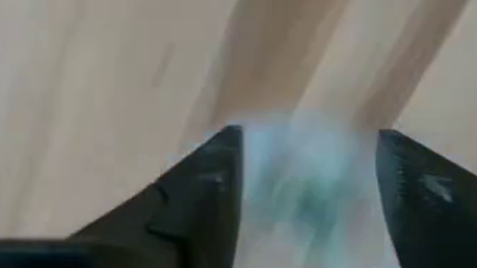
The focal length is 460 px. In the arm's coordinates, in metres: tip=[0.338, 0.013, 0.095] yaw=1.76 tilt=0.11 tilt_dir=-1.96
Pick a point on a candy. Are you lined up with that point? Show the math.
Candy: at (309, 185)
Where the gripper would land: (320, 54)
Gap right in the picture ≈ -0.004 m
Gap up in the picture ≈ -0.068 m
Picture right, in the arm's axes = (cos(yaw), sin(yaw)) = (cos(1.76), sin(1.76)) = (-0.188, 0.982)
Picture up, in the arm's axes = (-sin(yaw), cos(yaw)) = (-0.982, -0.188)
Move = gap right × picture right + gap up × picture up = -0.004 × (-0.188, 0.982) + (-0.068) × (-0.982, -0.188) = (0.068, 0.009) m
New position = tip + move = (0.338, 0.013) + (0.068, 0.009) = (0.406, 0.022) m
Distance to move = √(0.068² + 0.009²) = 0.069 m
Lined up (within 0.02 m)? 0.069 ≥ 0.02, so no
